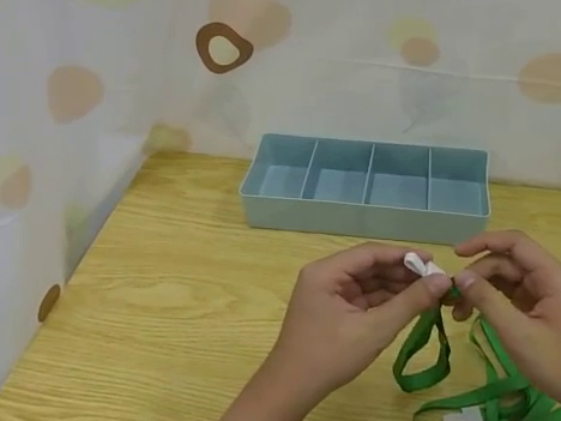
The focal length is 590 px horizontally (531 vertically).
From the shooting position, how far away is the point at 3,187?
55.6 cm

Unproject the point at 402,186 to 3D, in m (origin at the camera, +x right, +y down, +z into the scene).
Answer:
(0.158, -0.034, 0.762)

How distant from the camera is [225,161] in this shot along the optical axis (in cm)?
84.5

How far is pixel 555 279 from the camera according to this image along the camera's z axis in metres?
0.384

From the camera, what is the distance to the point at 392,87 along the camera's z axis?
0.665 metres

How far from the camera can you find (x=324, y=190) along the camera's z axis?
0.779 metres

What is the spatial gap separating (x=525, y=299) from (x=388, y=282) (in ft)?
0.334

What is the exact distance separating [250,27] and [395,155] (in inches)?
9.87

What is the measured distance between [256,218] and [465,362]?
29.4 centimetres

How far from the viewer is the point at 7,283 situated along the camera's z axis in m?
0.607

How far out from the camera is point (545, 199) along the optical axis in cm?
71.8

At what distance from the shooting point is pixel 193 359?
65.1 centimetres

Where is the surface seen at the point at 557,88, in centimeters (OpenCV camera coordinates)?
(30.3, -14.5, 60.3)

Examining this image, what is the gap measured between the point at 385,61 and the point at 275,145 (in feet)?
0.685

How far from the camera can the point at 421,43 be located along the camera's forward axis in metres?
0.606

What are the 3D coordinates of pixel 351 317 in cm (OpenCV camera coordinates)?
(4.9, 7.9, 41.4)

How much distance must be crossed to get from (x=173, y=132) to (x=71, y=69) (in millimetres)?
193

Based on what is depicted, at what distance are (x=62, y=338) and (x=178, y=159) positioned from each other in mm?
288
